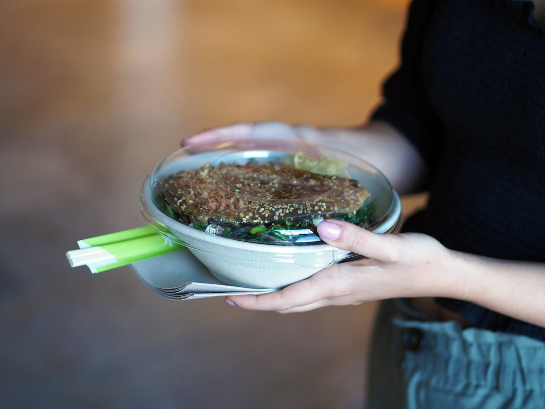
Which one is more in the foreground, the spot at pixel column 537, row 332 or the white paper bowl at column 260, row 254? The white paper bowl at column 260, row 254.
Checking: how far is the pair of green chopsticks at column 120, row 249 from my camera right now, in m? ~0.548 metres.
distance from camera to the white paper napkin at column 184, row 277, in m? ~0.575 metres.
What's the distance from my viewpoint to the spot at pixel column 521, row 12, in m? ~0.603 metres.
